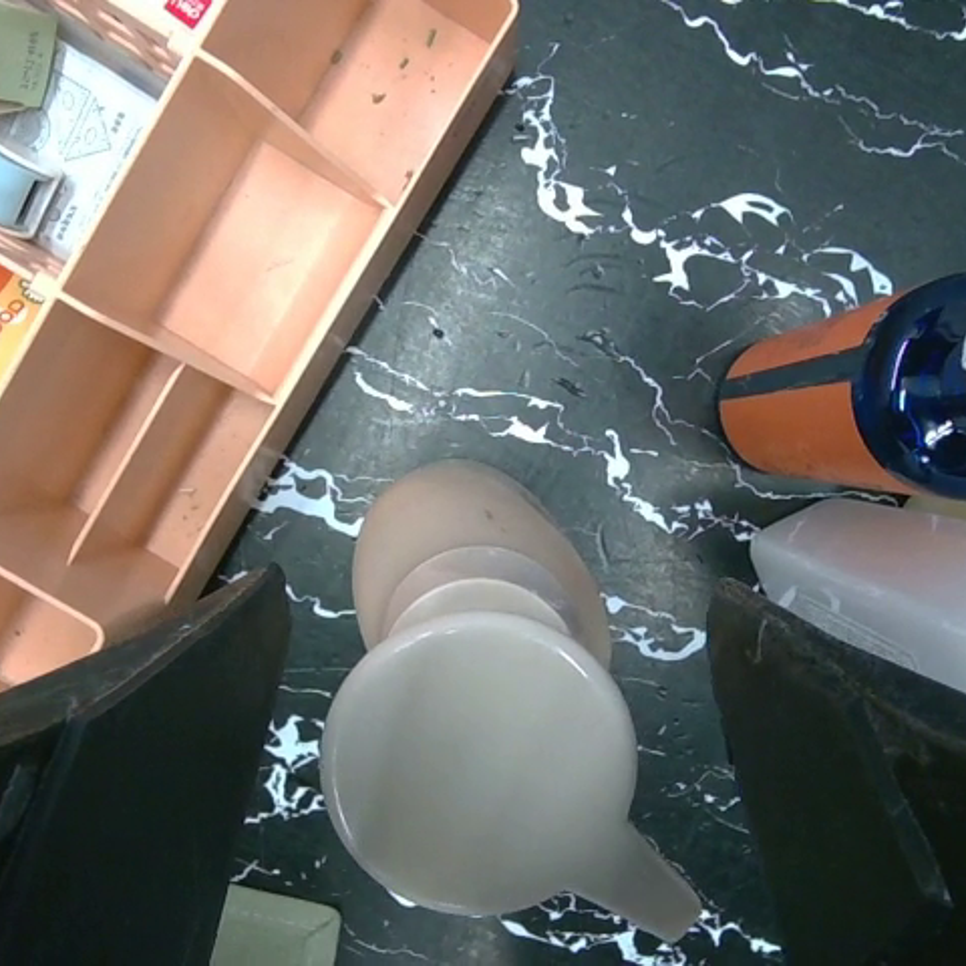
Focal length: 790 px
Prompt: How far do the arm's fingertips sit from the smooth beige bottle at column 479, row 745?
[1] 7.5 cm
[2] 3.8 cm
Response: 2

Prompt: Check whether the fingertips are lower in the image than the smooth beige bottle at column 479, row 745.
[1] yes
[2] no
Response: 2

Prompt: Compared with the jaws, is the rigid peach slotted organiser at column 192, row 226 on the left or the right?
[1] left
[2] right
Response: 1

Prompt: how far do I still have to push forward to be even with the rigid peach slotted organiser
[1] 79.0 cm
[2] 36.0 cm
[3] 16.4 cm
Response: 3

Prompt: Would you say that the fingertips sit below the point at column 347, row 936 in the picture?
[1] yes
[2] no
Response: 2

